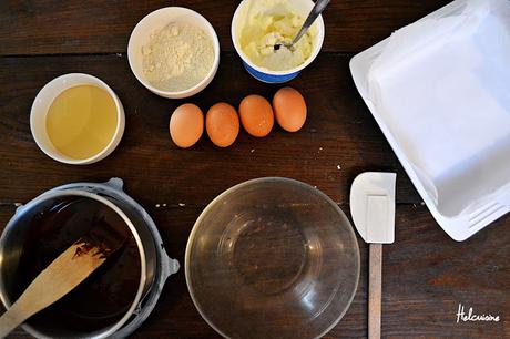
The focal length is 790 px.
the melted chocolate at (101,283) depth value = 96.3 centimeters
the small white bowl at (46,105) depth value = 100.7 centimeters
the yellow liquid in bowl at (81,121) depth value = 101.2 centimeters
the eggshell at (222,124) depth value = 99.2 centimeters
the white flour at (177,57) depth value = 102.2 centimeters
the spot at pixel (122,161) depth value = 102.4 centimeters
